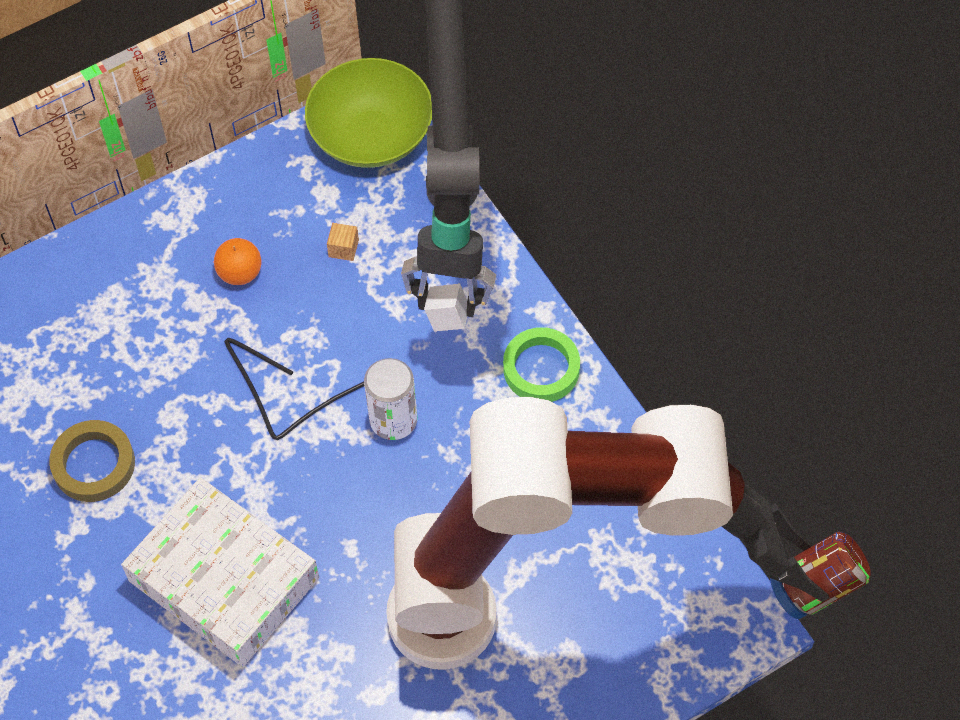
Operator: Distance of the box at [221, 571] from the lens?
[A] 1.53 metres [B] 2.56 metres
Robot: [B]
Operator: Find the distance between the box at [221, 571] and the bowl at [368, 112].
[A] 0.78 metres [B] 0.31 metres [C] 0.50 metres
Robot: [A]
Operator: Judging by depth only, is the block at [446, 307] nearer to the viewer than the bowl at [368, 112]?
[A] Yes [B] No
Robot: [A]
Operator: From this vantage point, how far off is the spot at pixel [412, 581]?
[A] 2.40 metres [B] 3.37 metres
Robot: [A]
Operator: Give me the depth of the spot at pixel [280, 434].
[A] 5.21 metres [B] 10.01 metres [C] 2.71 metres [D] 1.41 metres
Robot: [C]
